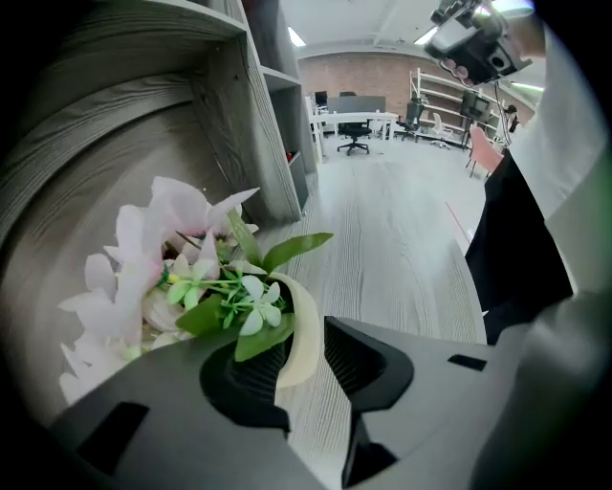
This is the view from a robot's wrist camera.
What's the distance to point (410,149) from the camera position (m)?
2.294 metres.
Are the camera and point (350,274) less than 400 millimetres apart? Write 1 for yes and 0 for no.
1
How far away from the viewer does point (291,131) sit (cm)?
37.6 centimetres.
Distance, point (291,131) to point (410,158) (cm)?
284.9 centimetres.
